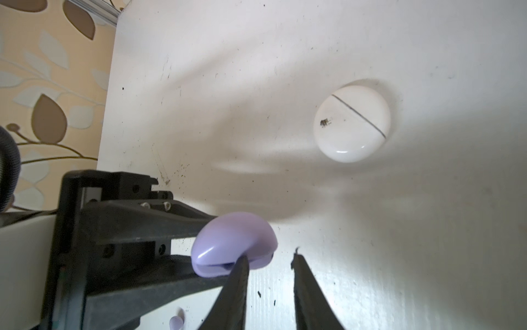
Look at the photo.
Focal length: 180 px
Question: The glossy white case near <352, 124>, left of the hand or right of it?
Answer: right

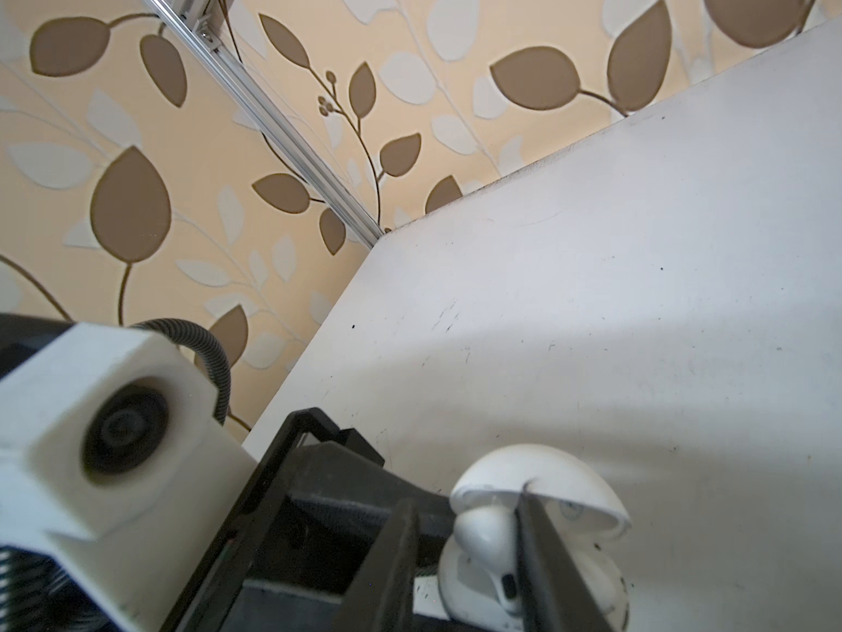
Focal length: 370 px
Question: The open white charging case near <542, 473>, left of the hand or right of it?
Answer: right

